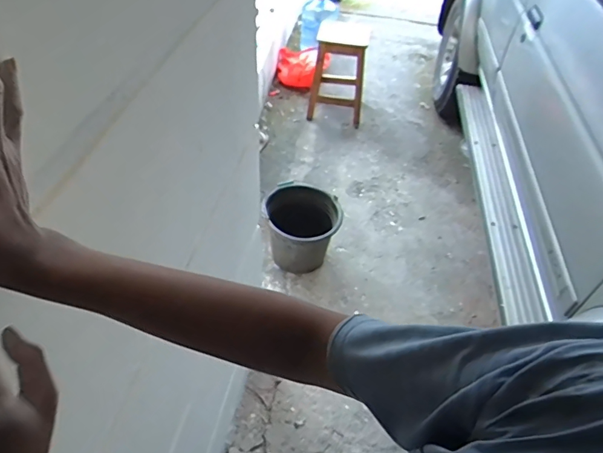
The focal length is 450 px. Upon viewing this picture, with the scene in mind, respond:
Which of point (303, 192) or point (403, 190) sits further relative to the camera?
point (403, 190)

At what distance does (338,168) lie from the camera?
2.574 meters

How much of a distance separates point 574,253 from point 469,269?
2.265 feet

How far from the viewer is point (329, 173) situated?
2.487 metres

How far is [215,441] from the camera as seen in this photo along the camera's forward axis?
4.595 ft

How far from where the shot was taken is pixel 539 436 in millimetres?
222

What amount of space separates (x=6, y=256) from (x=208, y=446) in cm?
128.4

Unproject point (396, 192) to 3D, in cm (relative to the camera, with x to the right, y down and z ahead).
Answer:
(51.3, -18.1, 244.6)

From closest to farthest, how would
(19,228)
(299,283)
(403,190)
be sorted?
(19,228)
(299,283)
(403,190)

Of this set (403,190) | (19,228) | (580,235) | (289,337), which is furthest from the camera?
(403,190)

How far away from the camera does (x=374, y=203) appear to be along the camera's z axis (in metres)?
2.384

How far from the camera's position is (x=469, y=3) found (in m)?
2.474

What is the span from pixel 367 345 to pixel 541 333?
11.5 cm

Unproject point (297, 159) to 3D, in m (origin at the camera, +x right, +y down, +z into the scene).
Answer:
(-0.024, -0.385, 2.605)

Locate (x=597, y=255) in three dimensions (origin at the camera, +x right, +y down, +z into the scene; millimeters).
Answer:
(861, 83, 1315)

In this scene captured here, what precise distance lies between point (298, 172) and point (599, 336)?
231.1 centimetres

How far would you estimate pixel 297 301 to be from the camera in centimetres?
38.5

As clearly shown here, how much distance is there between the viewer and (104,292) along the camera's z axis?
316 mm

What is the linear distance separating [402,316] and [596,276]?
0.676 metres

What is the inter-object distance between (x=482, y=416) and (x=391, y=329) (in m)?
0.091

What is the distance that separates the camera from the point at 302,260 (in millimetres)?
1921

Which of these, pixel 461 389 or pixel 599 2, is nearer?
pixel 461 389

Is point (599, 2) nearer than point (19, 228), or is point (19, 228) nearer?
point (19, 228)
